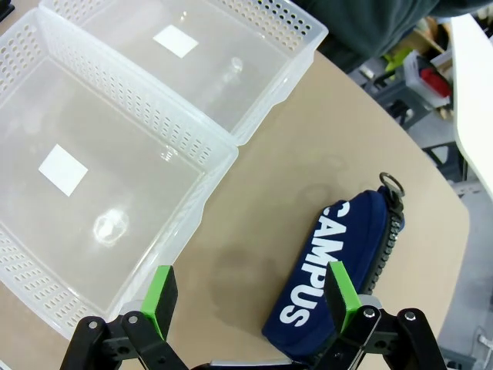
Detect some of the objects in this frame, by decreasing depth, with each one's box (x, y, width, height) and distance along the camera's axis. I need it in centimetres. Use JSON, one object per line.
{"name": "red object", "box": [420, 67, 32, 31], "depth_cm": 110.6}
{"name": "white plastic basket", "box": [41, 0, 286, 145], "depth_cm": 33.5}
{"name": "white square paper", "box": [153, 25, 45, 33], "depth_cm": 31.6}
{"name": "navy blue pencil case", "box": [263, 173, 141, 190], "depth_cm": 26.3}
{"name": "white plastic basket", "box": [0, 9, 237, 329], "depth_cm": 26.2}
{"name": "white square paper", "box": [39, 144, 49, 53], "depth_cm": 24.6}

